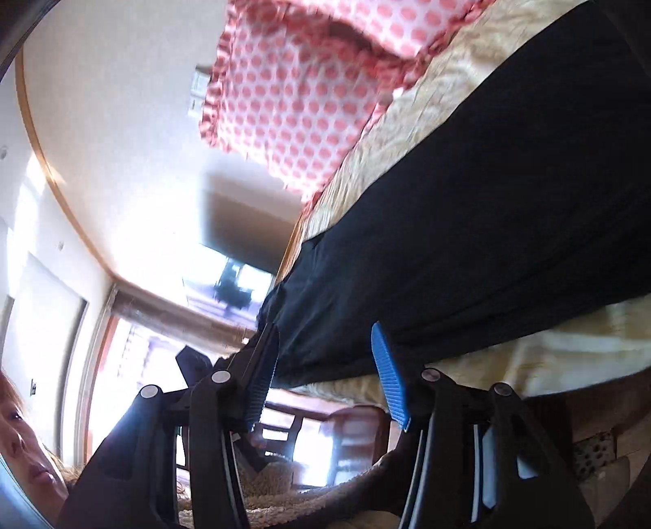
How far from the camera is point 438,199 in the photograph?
0.562 feet

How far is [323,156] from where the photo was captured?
0.55 metres

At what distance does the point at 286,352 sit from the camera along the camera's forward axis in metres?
0.38

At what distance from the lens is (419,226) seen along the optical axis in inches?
7.24

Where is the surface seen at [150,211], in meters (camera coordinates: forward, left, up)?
(1.046, 0.891, 0.278)

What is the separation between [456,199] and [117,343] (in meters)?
3.35

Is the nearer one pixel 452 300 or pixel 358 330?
pixel 452 300

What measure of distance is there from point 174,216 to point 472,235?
4.136ft

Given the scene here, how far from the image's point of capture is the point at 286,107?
18.84 inches

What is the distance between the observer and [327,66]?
0.39m

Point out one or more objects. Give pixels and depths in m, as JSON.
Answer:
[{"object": "leg-end hem", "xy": [293, 309], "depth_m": 0.413}]

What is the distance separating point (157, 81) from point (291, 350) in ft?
2.87

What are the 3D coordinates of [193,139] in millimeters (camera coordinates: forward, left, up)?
(705, 455, 436)

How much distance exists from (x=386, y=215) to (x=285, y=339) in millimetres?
272

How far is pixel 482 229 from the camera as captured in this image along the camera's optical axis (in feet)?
0.43

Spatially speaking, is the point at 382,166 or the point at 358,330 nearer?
the point at 358,330

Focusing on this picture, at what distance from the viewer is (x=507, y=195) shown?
117mm

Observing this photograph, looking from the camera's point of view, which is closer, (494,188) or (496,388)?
(496,388)
